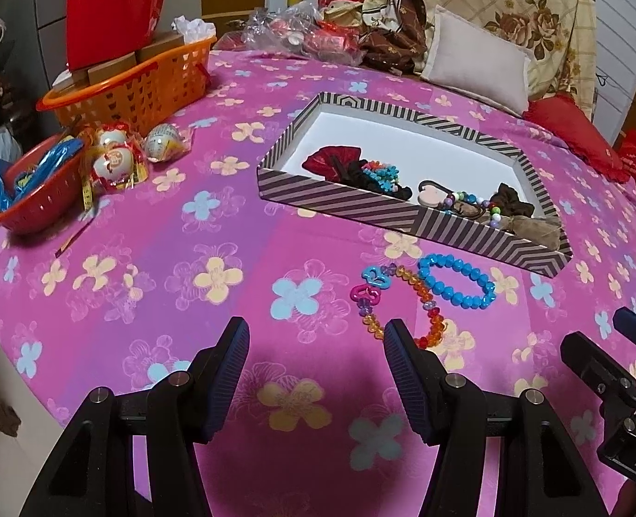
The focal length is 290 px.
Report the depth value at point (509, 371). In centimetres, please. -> 17.3 cm
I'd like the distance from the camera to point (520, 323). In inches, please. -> 7.9 in
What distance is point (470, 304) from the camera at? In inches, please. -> 8.0 in
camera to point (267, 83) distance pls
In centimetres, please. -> 50.1 cm
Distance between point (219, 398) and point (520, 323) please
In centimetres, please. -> 24.2 cm
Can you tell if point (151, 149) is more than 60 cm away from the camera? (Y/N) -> N
